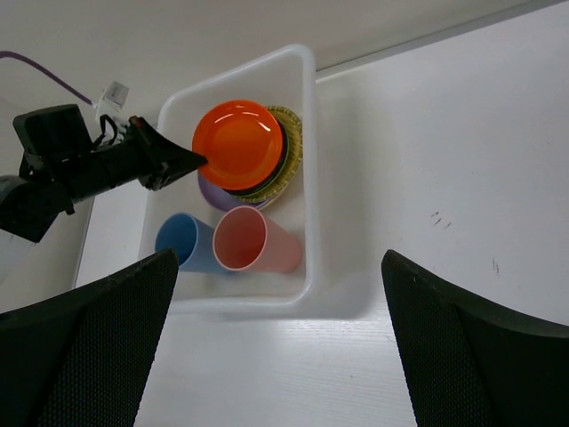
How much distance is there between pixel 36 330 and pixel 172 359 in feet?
2.037

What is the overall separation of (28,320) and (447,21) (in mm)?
655

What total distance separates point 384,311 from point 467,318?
0.418 m

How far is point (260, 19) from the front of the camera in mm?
560

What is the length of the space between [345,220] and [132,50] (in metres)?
0.492

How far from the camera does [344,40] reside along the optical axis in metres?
0.597

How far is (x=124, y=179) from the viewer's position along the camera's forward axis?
469 millimetres

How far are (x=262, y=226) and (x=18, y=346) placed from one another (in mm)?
442

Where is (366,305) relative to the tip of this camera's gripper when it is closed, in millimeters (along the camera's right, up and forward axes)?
(109, -112, 335)

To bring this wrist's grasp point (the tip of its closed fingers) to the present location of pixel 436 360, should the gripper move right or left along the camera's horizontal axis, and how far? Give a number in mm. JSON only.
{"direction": "right", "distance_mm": 44}

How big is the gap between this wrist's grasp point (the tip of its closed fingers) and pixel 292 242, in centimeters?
37.3

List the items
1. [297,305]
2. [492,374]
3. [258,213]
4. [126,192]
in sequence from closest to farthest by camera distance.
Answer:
[492,374], [297,305], [258,213], [126,192]

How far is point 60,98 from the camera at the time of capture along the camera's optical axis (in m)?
0.778

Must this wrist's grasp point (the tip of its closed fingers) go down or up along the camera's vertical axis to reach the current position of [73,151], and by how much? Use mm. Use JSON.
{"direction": "up", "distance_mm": 91}

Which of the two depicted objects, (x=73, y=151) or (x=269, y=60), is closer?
(x=73, y=151)

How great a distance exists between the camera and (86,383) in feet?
0.277

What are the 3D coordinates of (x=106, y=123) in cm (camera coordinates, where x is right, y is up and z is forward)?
(-26.2, 12.3, 48.6)

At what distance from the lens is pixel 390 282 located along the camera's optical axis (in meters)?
0.134

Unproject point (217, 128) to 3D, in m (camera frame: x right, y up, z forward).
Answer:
(-0.127, 0.139, 0.590)

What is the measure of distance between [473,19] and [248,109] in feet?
1.261

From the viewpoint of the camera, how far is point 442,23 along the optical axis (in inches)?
21.88

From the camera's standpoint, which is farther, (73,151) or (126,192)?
(126,192)

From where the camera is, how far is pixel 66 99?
2.549ft

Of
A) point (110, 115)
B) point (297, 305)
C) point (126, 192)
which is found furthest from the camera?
point (126, 192)

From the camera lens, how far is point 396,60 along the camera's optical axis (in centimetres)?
57.9

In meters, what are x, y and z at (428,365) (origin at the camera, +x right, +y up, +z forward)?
(0.038, -0.044, 0.098)

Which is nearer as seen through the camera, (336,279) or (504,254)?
(504,254)
